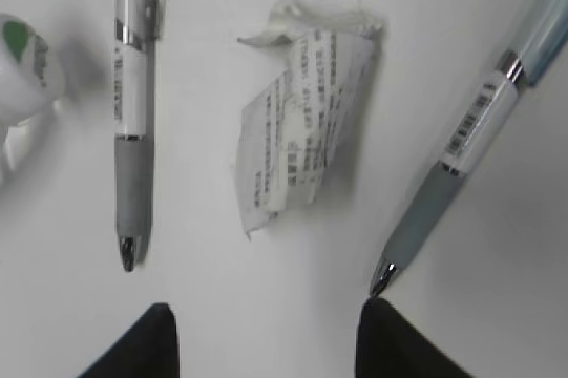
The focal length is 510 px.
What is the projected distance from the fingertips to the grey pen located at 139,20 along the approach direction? The grey pen located at 139,20 is 0.10 m ahead.
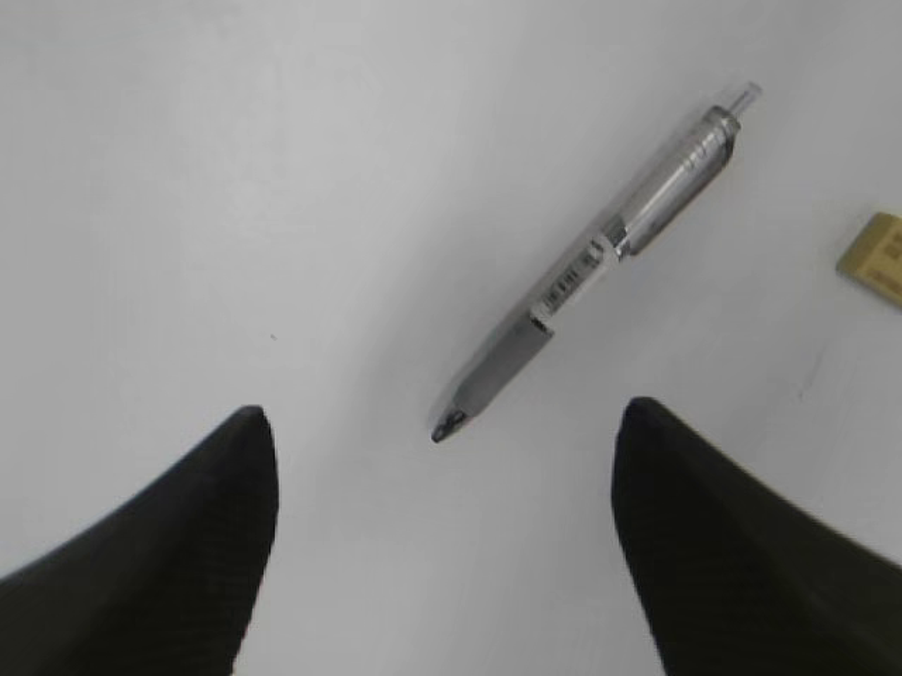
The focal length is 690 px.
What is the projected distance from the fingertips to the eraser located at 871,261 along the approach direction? The eraser located at 871,261 is 0.09 m ahead.
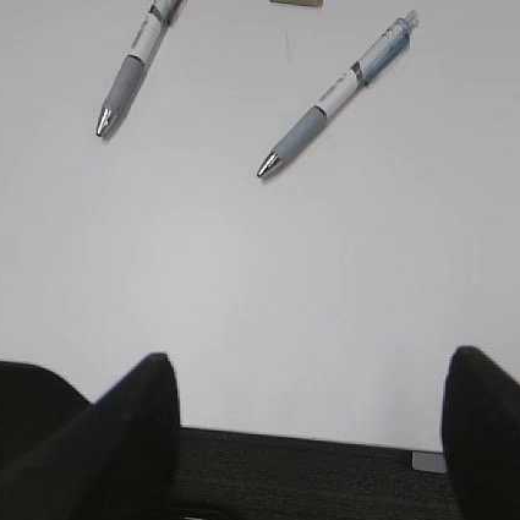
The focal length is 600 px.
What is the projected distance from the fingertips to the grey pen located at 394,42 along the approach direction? The grey pen located at 394,42 is 0.29 m ahead.
